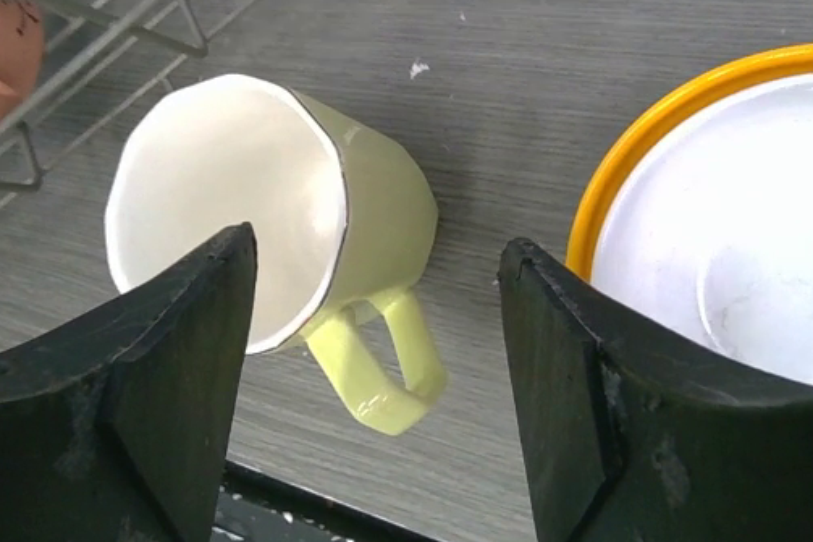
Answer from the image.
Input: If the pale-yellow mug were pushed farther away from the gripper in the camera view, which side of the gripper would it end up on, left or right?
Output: Left.
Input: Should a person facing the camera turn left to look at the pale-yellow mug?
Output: No.
